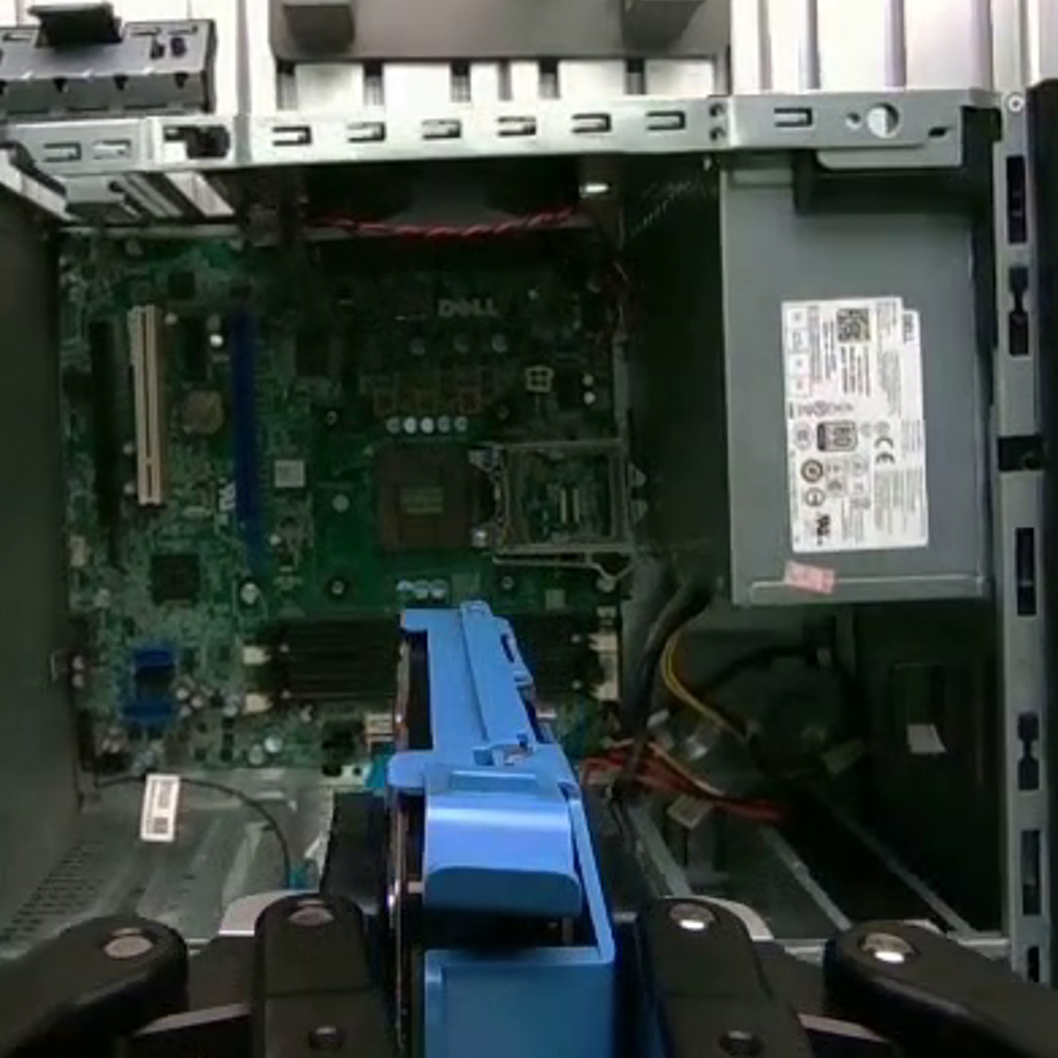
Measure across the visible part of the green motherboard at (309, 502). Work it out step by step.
True size ≈ 24.4 cm
Edges: (69, 504), (632, 500)
Size in pixels = √((632 - 69)² + (504 - 500)²) = 563 px
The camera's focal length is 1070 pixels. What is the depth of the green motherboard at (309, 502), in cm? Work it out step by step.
Distance from the camera = focal length × true size / size in pixels = 1070 × 24.4 / 563 = 46.4 cm
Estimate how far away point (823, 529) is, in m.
0.329
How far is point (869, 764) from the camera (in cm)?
46.4
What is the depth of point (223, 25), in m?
0.483
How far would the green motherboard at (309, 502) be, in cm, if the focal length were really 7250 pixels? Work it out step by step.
Distance from the camera = focal length × true size / size in pixels = 7250 × 24.4 / 563 = 314.2 cm
